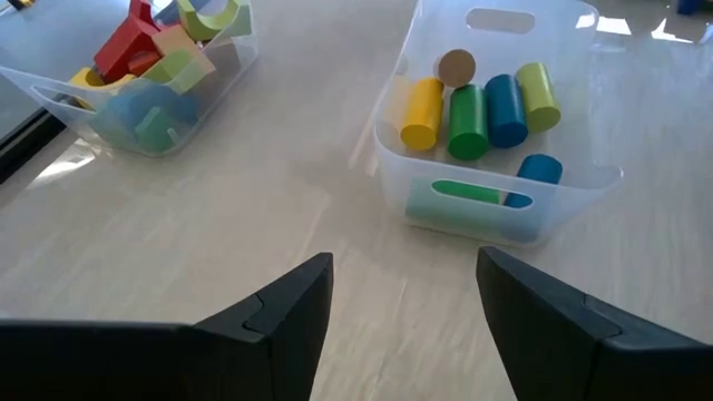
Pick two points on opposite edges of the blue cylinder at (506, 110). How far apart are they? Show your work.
Actual span ≈ 2.7 cm
Edge pixels: (488, 112), (523, 110)
Span in the image = √((523 − 488)² + (112 − 110)²) = 35 px
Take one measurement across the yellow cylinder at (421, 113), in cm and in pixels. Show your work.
Actual span ≈ 2.8 cm
Edge pixels: (406, 110), (440, 117)
Span in the image = √((440 − 406)² + (117 − 110)²) = 35 px
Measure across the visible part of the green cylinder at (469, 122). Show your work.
Actual span ≈ 2.7 cm
Edge pixels: (450, 122), (486, 122)
Span in the image = 486 − 450 = 36 px
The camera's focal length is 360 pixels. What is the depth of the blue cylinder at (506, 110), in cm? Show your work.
Distance = focal length × actual span ÷ span in the image = 360 × 2.7 ÷ 35 = 27.8 cm
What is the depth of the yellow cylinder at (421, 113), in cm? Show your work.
Distance = focal length × actual span ÷ span in the image = 360 × 2.8 ÷ 35 = 28.8 cm
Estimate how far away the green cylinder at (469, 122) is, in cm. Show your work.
Distance = focal length × actual span ÷ span in the image = 360 × 2.7 ÷ 36 = 27.0 cm
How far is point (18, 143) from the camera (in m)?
0.320
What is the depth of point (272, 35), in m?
0.419
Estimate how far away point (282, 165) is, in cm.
30.7
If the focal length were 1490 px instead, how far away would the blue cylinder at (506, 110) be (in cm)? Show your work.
Distance = focal length × actual span ÷ span in the image = 1490 × 2.7 ÷ 35 = 114.9 cm
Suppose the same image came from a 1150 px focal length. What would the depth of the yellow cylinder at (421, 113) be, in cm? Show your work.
Distance = focal length × actual span ÷ span in the image = 1150 × 2.8 ÷ 35 = 92.0 cm
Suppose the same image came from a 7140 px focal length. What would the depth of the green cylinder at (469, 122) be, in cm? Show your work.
Distance = focal length × actual span ÷ span in the image = 7140 × 2.7 ÷ 36 = 535.5 cm
